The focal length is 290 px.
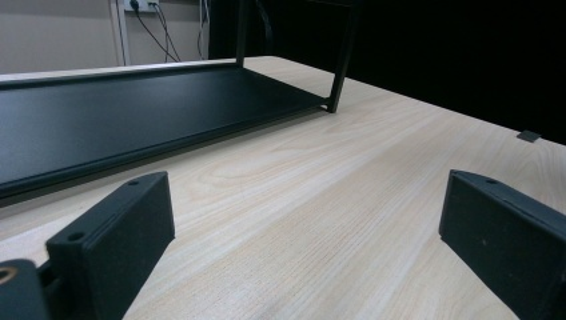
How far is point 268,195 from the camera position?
225 mm

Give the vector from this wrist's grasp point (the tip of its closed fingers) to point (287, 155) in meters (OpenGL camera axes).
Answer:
(-0.005, 0.013, -0.172)

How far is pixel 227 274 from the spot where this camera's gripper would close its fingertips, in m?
0.08

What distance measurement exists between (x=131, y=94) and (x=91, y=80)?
63 millimetres

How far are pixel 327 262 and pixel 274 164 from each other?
11.2cm

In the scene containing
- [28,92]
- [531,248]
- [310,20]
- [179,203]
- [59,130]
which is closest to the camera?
[531,248]

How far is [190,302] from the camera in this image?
0.468ft

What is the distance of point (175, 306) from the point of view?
140 millimetres

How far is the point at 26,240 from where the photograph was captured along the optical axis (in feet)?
0.53

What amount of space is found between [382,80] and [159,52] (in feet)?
4.02

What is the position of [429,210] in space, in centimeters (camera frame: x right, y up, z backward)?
(12.0, -4.1, -23.6)

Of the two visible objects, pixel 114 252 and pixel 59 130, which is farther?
pixel 59 130

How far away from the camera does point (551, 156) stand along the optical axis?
0.38 metres

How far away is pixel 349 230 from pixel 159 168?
0.16m

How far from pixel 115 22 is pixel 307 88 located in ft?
4.44

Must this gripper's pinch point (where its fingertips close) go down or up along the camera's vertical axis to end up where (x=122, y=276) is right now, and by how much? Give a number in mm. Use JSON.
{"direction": "down", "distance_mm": 21}

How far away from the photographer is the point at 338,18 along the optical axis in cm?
119.2

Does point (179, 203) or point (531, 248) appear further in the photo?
point (179, 203)

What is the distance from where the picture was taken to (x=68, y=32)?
4.219ft

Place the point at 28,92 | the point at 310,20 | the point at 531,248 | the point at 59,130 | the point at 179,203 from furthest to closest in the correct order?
the point at 310,20, the point at 28,92, the point at 59,130, the point at 179,203, the point at 531,248

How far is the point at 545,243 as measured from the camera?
0.199ft

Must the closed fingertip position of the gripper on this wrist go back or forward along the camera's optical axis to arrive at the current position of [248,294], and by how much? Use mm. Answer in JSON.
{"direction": "forward", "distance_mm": 37}

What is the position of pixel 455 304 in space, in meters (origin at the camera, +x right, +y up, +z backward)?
(0.097, -0.081, -0.161)

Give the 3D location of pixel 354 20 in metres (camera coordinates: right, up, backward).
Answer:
(0.084, 0.166, -0.342)

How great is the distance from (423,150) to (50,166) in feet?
1.19

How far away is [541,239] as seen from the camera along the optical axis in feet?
0.20

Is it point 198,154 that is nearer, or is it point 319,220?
point 319,220
